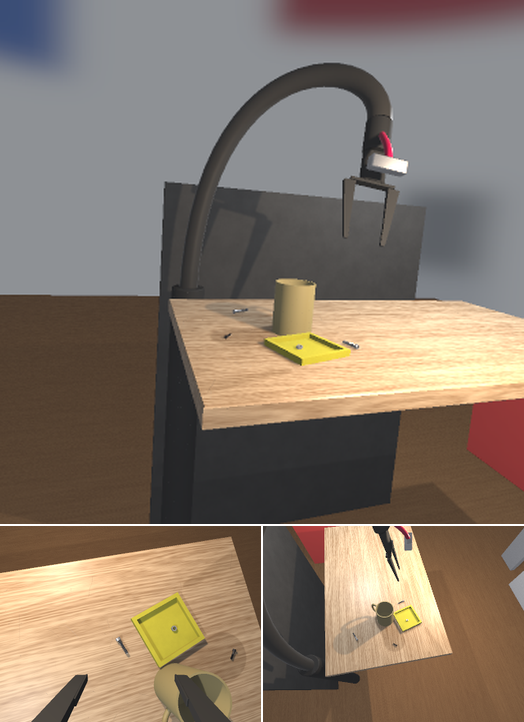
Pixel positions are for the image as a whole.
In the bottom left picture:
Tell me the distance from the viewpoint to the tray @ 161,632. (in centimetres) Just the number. 33.0
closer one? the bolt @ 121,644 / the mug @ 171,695 mug
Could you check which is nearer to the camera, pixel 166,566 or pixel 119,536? pixel 166,566
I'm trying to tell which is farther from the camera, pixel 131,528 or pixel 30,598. pixel 131,528
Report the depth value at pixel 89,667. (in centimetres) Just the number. 30.6
